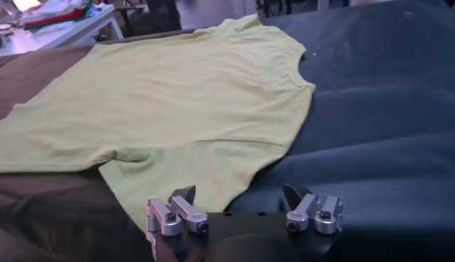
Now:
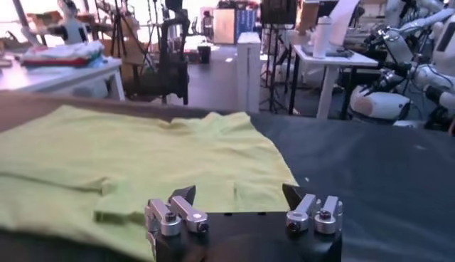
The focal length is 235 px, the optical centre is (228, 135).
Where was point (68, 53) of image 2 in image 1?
[63, 6]
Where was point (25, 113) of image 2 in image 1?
[61, 64]
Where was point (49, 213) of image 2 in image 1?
[132, 111]
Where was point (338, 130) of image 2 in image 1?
[340, 14]
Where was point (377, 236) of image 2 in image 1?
[375, 73]
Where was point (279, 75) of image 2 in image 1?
out of view
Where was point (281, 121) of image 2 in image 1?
[287, 18]
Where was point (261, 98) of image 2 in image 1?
hidden
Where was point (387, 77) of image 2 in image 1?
out of view
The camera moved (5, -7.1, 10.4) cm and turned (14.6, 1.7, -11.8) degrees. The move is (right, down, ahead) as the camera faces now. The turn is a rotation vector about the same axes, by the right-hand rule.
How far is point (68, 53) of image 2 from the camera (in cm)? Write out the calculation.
Match in image 1: (63, 6)
Lens distortion: small
With the camera's turn undone = (63, 6) rotated by (-14.6, -1.7, 11.8) degrees = (93, 46)
Shift in x = 93 − 68 = 25 px
Pixels from centre = 93 − 228 = -135 px
Depth = (focal length × move right − pixels from centre × move ahead) / shift = (235 × 5 − (-135) × 10.4) / 25 = (1175 − (-1404)) / 25 = 2579 / 25 = 103.2 cm
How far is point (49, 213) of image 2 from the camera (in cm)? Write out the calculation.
Match in image 1: (132, 111)
Lens distortion: small
With the camera's turn undone = (132, 111) rotated by (-14.6, -1.7, 11.8) degrees = (125, 151)
Shift in x = 125 − 49 = 76 px
Pixels from centre = 125 − 228 = -103 px
Depth = (focal length × move right − pixels from centre × move ahead) / shift = (235 × 5 − (-103) × 10.4) / 76 = (1175 − (-1071.2)) / 76 = 2246.2 / 76 = 29.6 cm
